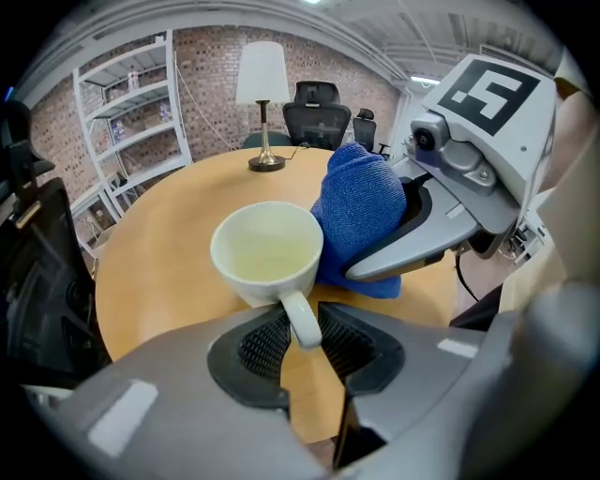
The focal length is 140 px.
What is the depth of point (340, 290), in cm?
17.0
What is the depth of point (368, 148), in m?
2.161
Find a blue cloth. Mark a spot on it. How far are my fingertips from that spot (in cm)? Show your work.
Where the fingertips would meet: pixel (311, 301), depth ≈ 11.0 cm
Blue cloth: pixel (359, 207), depth ≈ 9.3 cm
Forward = object depth - fingertip depth = 9.3 - 11.0 = -1.7 cm
Right of the fingertips ≈ 3.2 cm
Down from the fingertips ≈ -7.3 cm
Straight-line distance = sqrt(forward^2 + right^2 + down^2) = sqrt((-1.7)^2 + 3.2^2 + (-7.3)^2) = 8.1 cm
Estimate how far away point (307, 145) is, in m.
0.689
